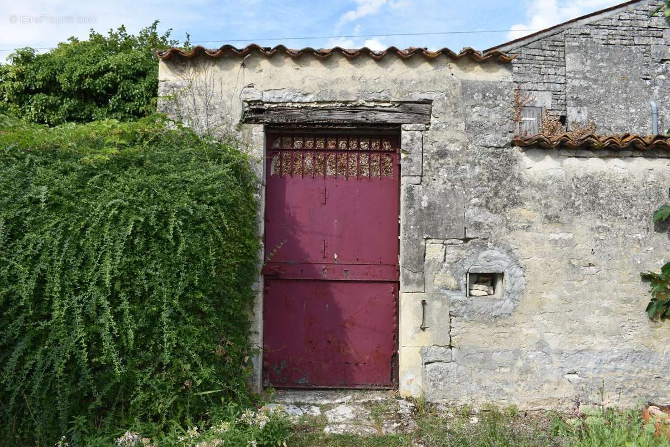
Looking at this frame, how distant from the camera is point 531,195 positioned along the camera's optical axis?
13.6ft

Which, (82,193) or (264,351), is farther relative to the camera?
(264,351)

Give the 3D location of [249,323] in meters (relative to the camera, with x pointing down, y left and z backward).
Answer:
(0.82, 0.70, -3.92)

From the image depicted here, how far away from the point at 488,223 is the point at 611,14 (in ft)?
24.8

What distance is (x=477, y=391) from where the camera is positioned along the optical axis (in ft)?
13.2

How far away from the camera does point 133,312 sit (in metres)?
3.14

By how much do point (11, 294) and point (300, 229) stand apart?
2.21 metres

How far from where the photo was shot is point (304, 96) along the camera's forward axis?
4.19 m

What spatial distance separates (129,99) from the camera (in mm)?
9648

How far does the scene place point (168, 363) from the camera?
10.4ft

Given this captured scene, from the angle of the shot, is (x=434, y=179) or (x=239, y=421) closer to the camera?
(x=239, y=421)

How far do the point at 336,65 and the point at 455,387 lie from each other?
2.95m

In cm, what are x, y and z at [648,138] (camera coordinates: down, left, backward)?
(-73, -269, -411)

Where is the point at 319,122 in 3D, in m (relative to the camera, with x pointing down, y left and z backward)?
(-0.89, 0.14, -4.21)

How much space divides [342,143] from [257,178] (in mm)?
872

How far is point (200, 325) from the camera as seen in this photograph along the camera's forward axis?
10.9ft

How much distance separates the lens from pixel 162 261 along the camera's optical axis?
3.24 metres

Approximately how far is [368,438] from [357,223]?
1800mm

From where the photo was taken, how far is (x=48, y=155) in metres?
3.54

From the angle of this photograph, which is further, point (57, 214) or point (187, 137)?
point (187, 137)

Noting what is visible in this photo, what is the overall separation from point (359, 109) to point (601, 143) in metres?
2.08
